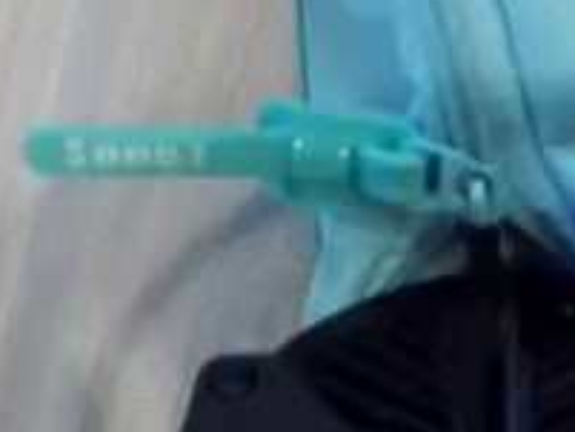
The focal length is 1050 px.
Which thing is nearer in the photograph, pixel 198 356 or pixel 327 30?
pixel 327 30

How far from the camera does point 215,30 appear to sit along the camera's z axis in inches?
10.49

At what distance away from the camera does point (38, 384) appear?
0.944 feet

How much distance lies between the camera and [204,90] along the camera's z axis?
26.9 cm

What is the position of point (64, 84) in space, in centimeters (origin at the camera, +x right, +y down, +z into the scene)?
(-5.4, -3.3, 28.0)

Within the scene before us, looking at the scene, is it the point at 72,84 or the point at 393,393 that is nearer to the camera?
the point at 393,393

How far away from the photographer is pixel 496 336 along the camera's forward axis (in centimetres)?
17.0

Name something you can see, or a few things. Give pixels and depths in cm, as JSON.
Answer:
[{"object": "bag", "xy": [533, 7], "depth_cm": 17.4}]

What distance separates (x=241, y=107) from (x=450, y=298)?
10.5 centimetres

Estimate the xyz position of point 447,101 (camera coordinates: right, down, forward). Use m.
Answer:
(0.027, -0.020, 0.177)

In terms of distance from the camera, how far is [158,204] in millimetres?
274

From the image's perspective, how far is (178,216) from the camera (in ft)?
0.894

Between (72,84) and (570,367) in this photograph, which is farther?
(72,84)

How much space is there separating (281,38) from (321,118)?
85 millimetres

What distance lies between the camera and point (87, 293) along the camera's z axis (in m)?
0.282

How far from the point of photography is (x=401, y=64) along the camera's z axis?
18.5 cm

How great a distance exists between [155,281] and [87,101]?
1.90 inches
